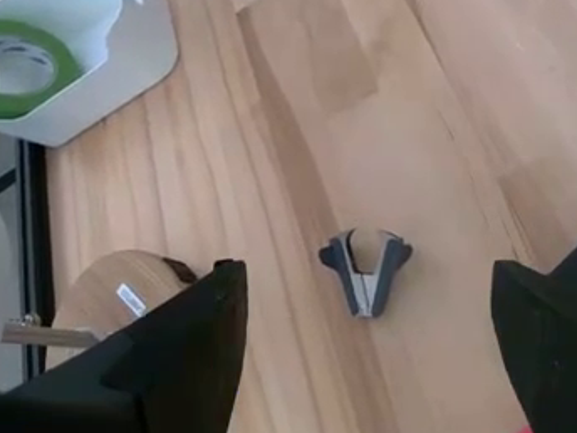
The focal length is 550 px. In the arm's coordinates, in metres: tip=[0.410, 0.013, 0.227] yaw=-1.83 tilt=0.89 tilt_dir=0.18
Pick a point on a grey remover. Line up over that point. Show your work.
Grey remover: at (366, 272)
Where the gripper would land: (543, 385)
Offset right in the image ≈ -0.099 m
Offset up in the image ≈ 0.075 m
Image right, in the arm's axes = (cos(yaw), sin(yaw)) = (cos(-1.83), sin(-1.83)) = (-0.256, -0.967)
Image up, in the arm's axes = (-sin(yaw), cos(yaw)) = (0.967, -0.256)
Move = offset right · image right + offset up · image up = -0.099 · (-0.256, -0.967) + 0.075 · (0.967, -0.256) = (0.098, 0.077) m
New position = tip + move = (0.410, 0.013) + (0.098, 0.077) = (0.508, 0.090) m
Distance to move = √(0.098² + 0.077²) = 0.125 m
Lined up before moving (within 0.02 m)? 0.125 ≥ 0.02, so no
